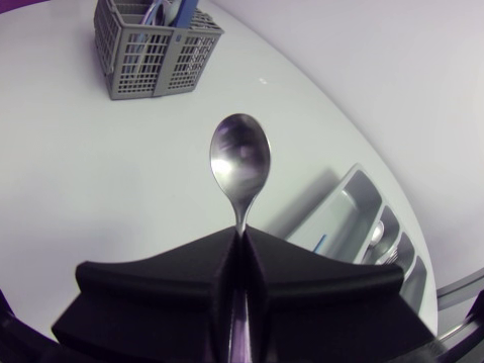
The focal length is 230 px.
the spoon located at column 239, row 148 width across (m) = 0.023
the spoon located at column 239, row 148 end-to-end length (m) = 0.053
Euclidean distance the spoon located at column 239, row 148 to the basket located at column 155, row 57 (m) = 0.235
the spoon located at column 239, row 148 distance from lens (m) = 0.100
